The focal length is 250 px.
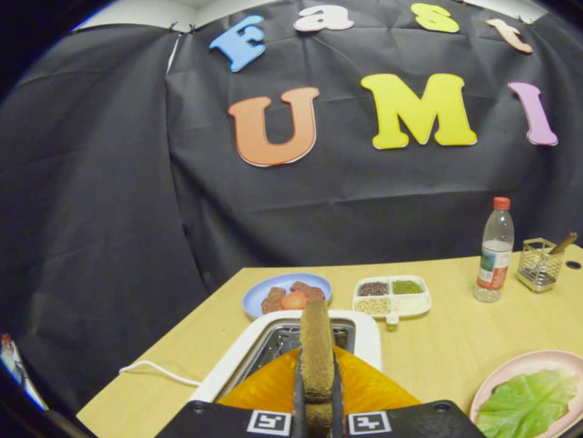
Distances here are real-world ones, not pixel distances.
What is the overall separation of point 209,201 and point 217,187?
0.065 metres

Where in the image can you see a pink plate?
[575, 368]

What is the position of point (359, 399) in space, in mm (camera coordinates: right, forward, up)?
(24, 69, -83)

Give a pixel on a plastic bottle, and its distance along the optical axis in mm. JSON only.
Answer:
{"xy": [494, 250], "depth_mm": 326}

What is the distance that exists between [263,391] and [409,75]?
0.928 meters

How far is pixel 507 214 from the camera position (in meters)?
0.317

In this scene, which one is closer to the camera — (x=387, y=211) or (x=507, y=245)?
(x=507, y=245)

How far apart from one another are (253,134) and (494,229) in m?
0.752

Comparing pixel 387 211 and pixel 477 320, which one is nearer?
pixel 477 320

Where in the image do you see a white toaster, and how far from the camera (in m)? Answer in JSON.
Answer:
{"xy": [367, 334], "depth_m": 0.160}

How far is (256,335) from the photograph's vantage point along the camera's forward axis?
0.174 m

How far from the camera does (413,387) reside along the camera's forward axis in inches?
8.29

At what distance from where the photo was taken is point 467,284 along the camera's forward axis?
17.22 inches

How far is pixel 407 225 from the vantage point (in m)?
0.717

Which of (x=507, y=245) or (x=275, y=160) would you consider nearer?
(x=507, y=245)

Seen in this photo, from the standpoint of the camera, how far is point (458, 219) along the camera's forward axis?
66.4cm

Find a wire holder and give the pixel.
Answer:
[537,265]

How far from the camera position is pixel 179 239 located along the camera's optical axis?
0.811 metres

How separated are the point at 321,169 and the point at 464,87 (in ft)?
2.065

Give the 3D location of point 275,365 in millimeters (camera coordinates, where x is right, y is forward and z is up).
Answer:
(-12, 105, -86)

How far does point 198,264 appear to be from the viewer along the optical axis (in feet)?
2.835

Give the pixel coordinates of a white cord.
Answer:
(158, 370)

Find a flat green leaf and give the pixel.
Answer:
[526,406]
